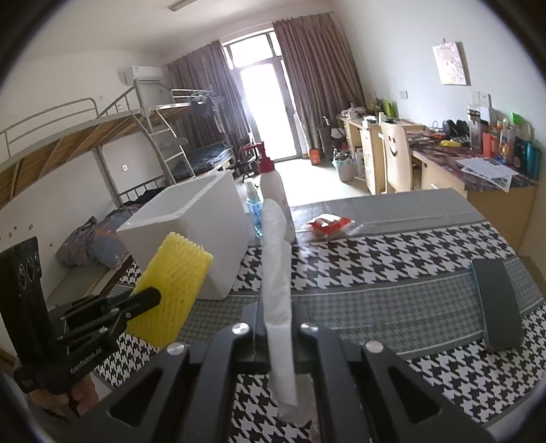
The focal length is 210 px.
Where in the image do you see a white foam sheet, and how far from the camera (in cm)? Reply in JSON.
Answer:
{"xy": [277, 273], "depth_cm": 9.4}

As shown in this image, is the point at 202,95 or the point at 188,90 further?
the point at 202,95

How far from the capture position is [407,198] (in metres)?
0.45

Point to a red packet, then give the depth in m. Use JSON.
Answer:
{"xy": [329, 224], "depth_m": 0.394}

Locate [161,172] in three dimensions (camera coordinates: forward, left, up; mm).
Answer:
(3123, 1866, 840)

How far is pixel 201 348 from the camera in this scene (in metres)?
0.07

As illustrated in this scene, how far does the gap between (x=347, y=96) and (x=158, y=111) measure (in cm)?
295.0

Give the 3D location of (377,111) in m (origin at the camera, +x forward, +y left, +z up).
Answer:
(2.216, -1.342, 1.451)

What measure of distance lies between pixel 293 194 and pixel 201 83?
2.86 m

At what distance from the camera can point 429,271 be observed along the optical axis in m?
0.25

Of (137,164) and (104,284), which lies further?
(137,164)

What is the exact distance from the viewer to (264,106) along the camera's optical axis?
11.431ft

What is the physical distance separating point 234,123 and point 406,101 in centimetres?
287.0

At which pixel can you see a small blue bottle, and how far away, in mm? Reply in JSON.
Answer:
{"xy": [254, 204], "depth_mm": 425}

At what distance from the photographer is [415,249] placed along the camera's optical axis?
0.30 metres

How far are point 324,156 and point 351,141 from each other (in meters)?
0.97

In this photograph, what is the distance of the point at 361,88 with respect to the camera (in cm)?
284.6

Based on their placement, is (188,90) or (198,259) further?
(188,90)

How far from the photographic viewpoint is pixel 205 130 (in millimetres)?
3646

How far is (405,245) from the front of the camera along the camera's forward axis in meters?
0.32

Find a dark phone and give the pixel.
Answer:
[496, 302]
